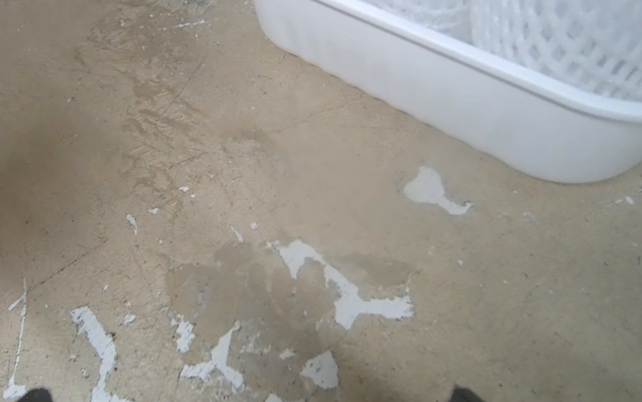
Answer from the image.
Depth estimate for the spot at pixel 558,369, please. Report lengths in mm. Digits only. 186
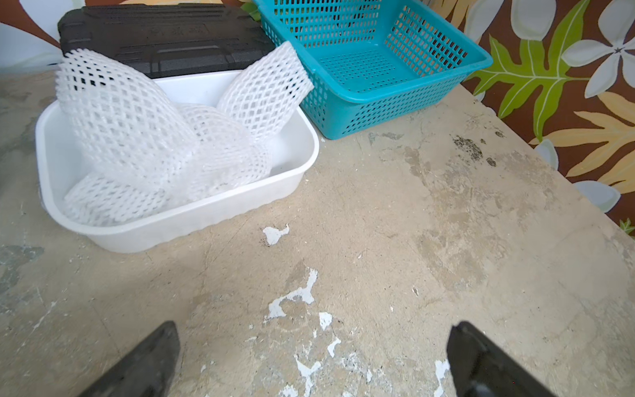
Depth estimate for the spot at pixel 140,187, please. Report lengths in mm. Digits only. 232
